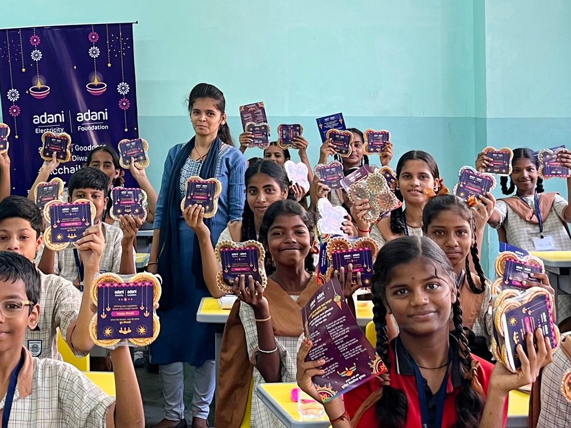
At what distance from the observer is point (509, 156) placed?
437 centimetres

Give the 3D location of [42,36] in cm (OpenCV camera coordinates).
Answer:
(-188, -138, 626)

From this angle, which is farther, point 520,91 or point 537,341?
point 520,91

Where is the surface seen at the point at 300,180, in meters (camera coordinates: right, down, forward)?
(0.07, -0.17, 4.36)

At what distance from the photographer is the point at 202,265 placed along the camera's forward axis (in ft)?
12.4

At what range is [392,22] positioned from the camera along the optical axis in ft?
22.5

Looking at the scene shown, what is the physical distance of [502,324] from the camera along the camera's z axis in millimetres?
1706

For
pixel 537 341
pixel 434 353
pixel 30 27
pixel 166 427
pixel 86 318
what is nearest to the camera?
pixel 537 341

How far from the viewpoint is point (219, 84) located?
6691 mm

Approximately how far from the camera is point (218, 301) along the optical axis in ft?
11.2

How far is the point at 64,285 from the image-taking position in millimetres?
2879

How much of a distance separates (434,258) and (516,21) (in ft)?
16.9

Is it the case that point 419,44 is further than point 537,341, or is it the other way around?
point 419,44

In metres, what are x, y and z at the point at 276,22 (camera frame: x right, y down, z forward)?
(-0.07, -1.53, 6.71)

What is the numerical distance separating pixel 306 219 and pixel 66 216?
827mm

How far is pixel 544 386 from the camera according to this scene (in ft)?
6.79

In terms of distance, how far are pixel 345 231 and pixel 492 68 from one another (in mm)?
3552

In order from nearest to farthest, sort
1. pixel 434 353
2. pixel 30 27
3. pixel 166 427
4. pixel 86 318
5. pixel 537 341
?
pixel 537 341, pixel 434 353, pixel 86 318, pixel 166 427, pixel 30 27

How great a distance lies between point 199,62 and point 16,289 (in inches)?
191

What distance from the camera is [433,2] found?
6.90 m

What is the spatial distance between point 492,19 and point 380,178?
3.64 meters

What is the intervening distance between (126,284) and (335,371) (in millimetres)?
529

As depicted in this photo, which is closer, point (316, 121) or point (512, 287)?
point (512, 287)
